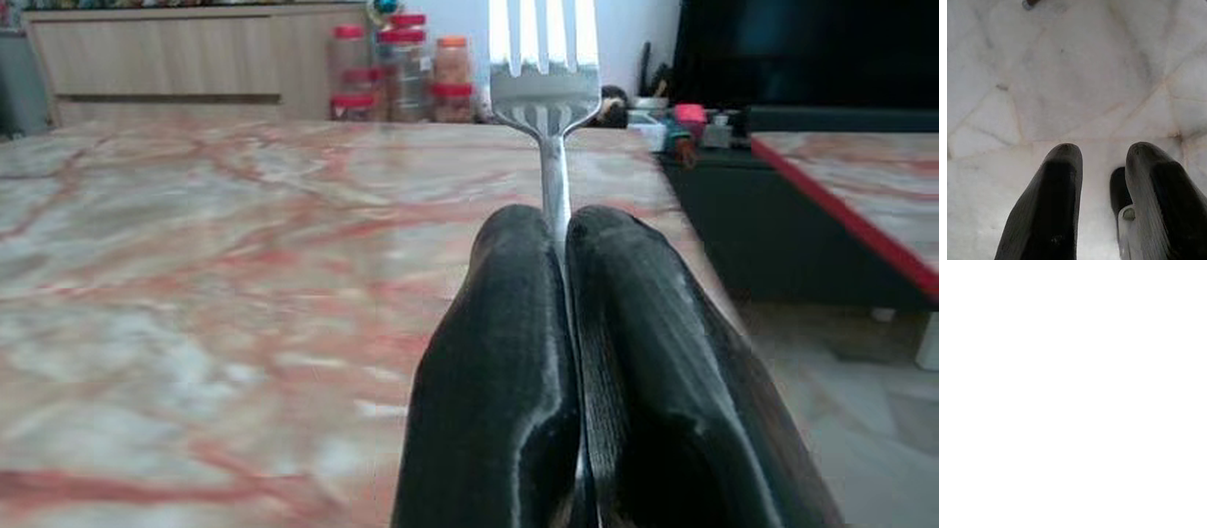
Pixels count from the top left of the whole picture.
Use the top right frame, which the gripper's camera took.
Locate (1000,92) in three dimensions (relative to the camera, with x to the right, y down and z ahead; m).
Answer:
(-0.195, -0.096, 0.690)

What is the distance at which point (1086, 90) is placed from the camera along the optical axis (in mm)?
662

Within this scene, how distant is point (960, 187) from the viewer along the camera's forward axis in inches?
26.94

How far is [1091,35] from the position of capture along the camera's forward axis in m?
0.674

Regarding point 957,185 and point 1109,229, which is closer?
point 1109,229

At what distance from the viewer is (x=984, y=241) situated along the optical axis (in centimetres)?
66.4

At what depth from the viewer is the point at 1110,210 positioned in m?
0.624

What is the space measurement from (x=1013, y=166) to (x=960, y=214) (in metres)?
0.182

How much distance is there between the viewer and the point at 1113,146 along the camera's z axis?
63.9 cm

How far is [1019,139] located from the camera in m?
0.672

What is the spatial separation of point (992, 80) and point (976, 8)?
0.678ft

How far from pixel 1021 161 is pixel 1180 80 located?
0.432 m

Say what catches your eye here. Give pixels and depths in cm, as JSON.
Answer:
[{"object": "pale stone floor", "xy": [1070, 88], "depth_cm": 66.7}]

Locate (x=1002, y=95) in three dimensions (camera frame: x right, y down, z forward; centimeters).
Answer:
(-19.0, -8.7, 68.8)

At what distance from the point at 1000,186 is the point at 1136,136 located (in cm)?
35.4

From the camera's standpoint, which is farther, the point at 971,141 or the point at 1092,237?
the point at 971,141

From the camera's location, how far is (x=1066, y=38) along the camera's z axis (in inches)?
26.80
